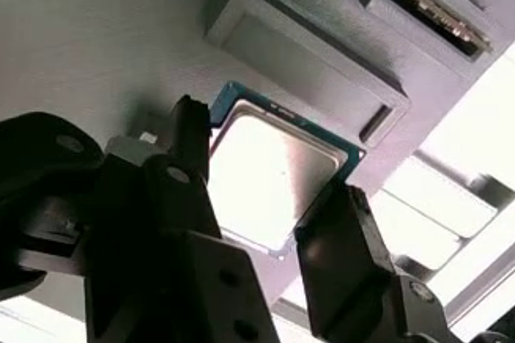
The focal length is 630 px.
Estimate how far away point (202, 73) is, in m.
0.179
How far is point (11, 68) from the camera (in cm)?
17.9
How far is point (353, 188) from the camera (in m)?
0.151
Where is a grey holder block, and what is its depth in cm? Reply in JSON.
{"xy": [257, 29], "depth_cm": 16.2}
